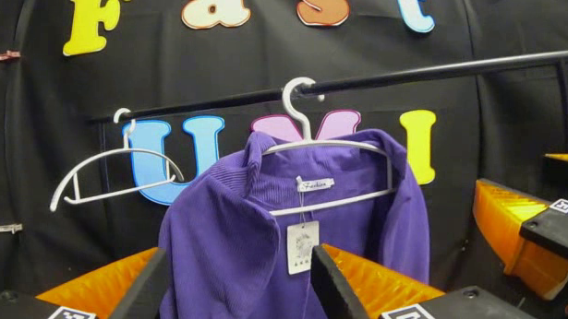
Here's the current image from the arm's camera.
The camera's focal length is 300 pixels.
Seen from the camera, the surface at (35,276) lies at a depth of 782 mm.
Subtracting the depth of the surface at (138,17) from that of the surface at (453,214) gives 238 mm.
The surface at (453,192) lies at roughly 1022 mm from the camera.
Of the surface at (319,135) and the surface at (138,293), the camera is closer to the surface at (138,293).
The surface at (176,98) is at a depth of 867 mm.
